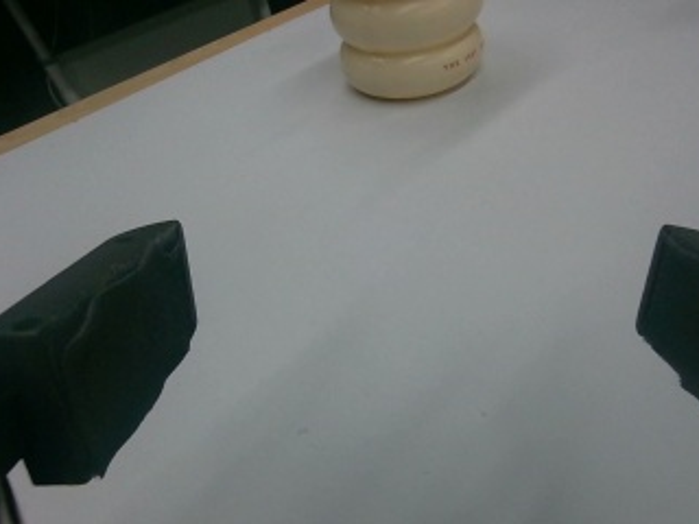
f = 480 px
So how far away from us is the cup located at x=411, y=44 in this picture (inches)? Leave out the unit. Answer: 11.6
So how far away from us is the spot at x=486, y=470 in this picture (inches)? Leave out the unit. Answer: 5.8
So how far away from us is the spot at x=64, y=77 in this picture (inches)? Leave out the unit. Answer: 59.4
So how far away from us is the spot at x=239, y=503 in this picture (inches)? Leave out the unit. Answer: 6.1
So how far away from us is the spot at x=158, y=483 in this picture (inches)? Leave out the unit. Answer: 6.5
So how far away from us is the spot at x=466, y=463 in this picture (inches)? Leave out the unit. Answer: 5.9
